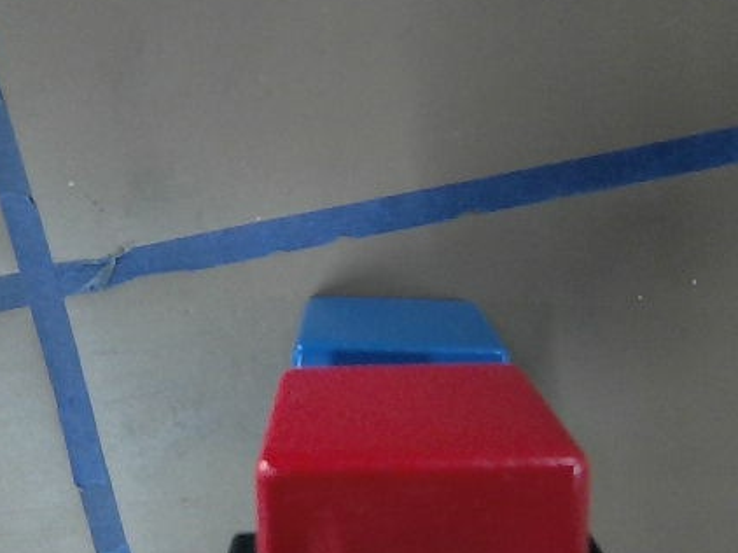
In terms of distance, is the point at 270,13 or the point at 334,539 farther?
the point at 270,13

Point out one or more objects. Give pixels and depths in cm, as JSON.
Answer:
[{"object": "red block", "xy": [424, 529], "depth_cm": 12.6}, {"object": "blue block", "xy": [397, 331], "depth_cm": 19.8}]

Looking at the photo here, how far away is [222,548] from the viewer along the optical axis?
0.245 meters

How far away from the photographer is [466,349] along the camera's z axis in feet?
0.606

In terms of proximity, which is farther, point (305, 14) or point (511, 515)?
point (305, 14)

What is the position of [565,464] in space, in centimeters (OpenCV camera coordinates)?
(3.0, 2.9, 12.6)

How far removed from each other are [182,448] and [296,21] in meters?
0.126

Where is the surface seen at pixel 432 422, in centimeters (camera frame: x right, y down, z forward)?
(1.1, 2.5, 13.9)

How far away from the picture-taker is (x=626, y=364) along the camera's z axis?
0.236 metres

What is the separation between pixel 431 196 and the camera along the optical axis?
0.225m

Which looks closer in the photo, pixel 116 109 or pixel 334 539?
pixel 334 539

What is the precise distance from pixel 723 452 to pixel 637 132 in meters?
0.098

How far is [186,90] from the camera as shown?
0.720ft

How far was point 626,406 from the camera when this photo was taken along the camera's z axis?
9.37 inches

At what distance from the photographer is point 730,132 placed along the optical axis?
223mm

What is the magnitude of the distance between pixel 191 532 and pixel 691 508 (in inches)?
5.91

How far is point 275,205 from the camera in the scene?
0.226m

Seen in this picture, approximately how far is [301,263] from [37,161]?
7.8 centimetres
